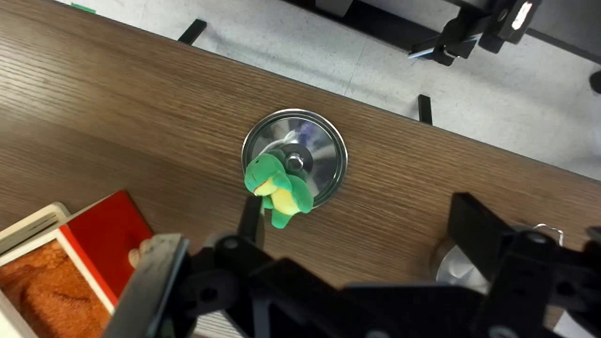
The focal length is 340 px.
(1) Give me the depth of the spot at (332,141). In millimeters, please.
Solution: 318
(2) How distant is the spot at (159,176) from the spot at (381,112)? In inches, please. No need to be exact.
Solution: 9
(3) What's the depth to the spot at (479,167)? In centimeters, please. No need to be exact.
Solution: 32
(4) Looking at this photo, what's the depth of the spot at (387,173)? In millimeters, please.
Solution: 325
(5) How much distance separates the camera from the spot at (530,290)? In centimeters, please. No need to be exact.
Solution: 9
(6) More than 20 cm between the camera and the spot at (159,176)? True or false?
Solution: True.
